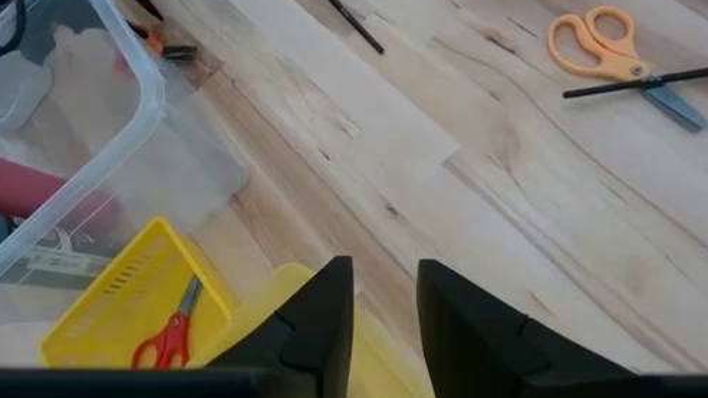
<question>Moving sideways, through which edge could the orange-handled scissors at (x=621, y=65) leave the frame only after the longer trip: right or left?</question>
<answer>left</answer>
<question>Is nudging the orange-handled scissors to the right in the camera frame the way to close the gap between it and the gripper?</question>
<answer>no</answer>
